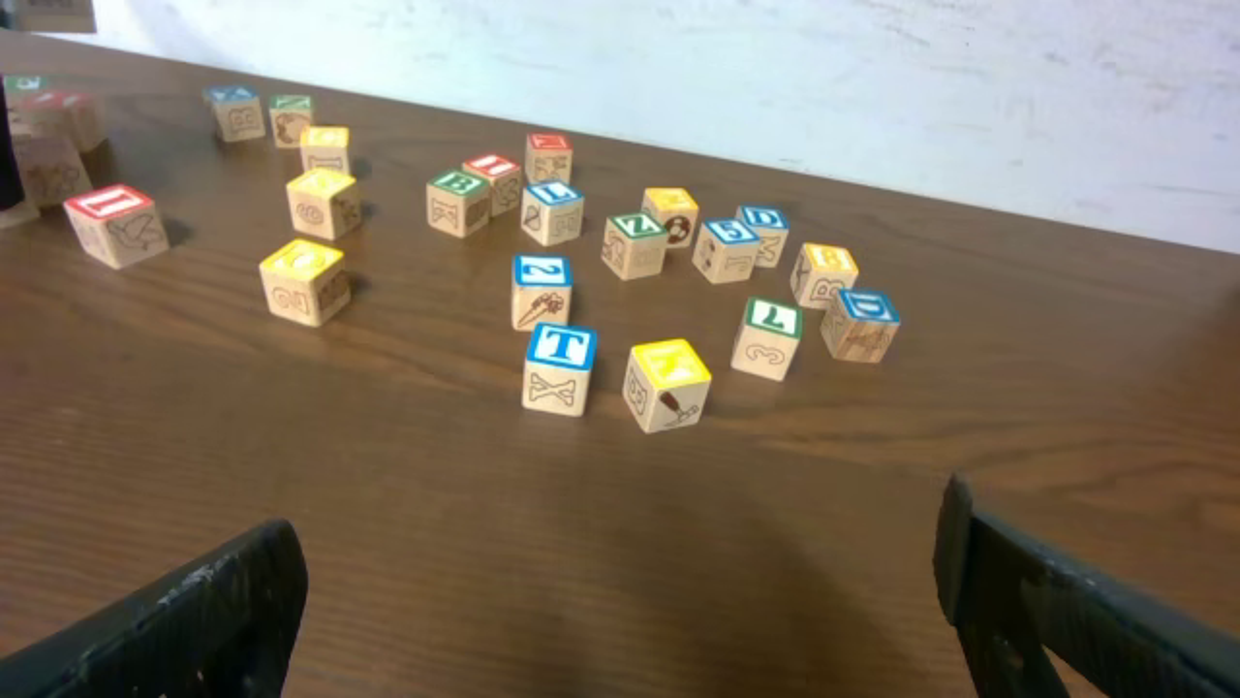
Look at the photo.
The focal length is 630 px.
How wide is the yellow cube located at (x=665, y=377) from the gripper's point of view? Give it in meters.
0.040
